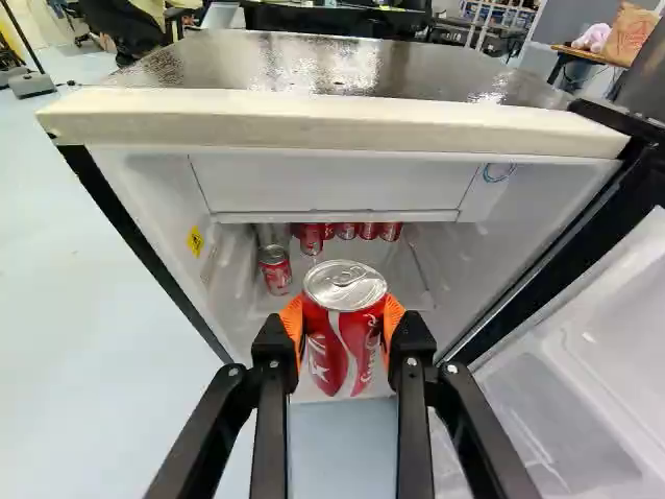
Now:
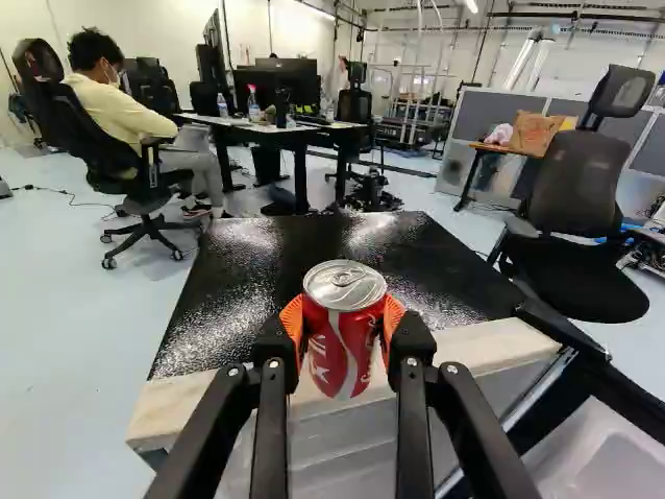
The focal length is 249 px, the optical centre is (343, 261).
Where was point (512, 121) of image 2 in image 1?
[611, 20]
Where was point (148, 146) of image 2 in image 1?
[172, 19]
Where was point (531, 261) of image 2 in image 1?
hidden
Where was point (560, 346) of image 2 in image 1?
[628, 139]
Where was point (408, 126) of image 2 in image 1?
[477, 29]
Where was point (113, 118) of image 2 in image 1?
out of view
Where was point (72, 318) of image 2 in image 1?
hidden
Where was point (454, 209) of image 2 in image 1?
hidden
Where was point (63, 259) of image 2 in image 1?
hidden
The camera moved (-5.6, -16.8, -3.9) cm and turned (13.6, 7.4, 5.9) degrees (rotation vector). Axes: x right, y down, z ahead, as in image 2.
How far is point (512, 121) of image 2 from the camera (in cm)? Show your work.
Match in image 1: (611, 20)
Lens distortion: too large to triangulate
Depth ≈ 266.5 cm
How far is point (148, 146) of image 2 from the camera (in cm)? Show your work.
Match in image 1: (172, 19)
Lens distortion: too large to triangulate
Depth ≈ 128.0 cm
